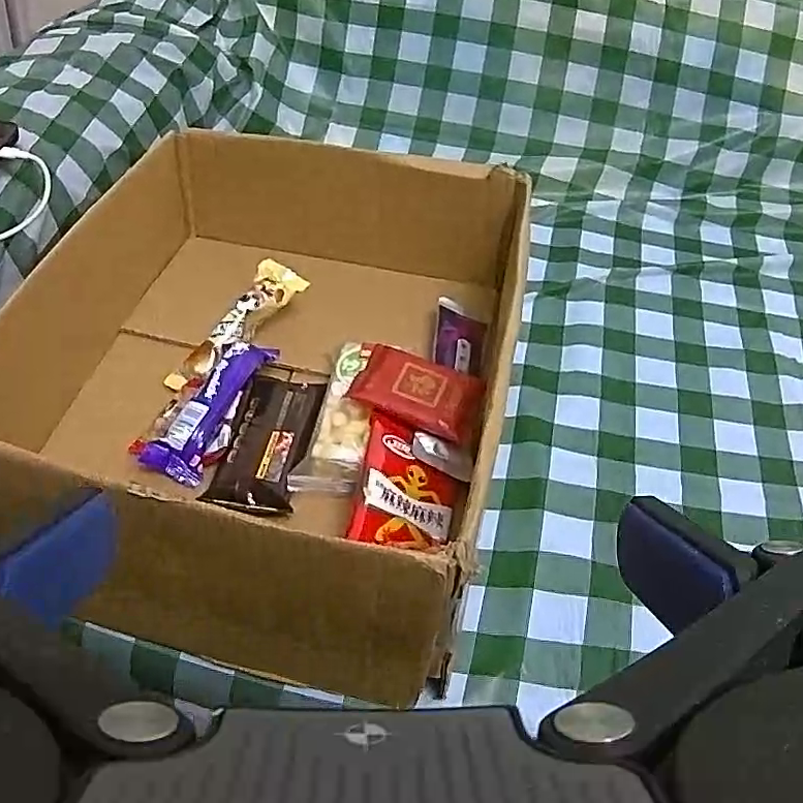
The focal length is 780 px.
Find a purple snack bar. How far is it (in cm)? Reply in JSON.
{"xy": [177, 452], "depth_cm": 43.0}
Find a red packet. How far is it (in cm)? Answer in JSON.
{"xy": [429, 396], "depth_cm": 44.9}
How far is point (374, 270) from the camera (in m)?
0.61
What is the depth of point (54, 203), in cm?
53.4
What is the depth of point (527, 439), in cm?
50.4
